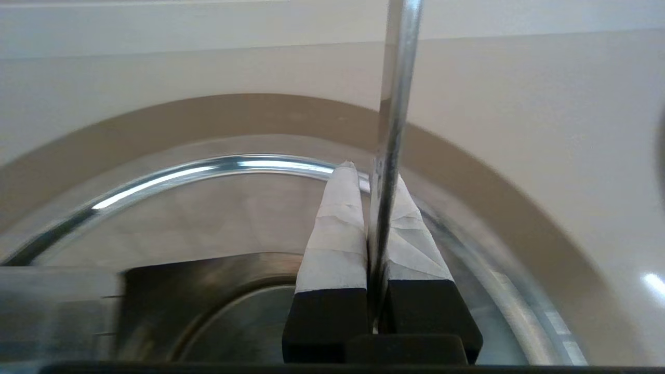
[request] I'd like the distance from the camera to point (314, 144). Measure in millimetres. Leave out the unit.
[reply] 182
[request] Given 140 mm, is point (427, 168) nearer the camera than that?
[reply] no
[request] how far away is point (422, 121) from the camera in this shot
Measure in millimetres. Leave out the unit.
[reply] 198
[request] Please tell me the depth of point (250, 152) as seen from the camera. Measure in millimetres. Leave out the unit.
[reply] 175
[request] Distance from point (437, 131) to point (611, 341), in millimetres? Leave out the unit.
[reply] 127
[request] what is distance of point (611, 341) to the camera
Measure in millimetres. Leave out the unit.
[reply] 144
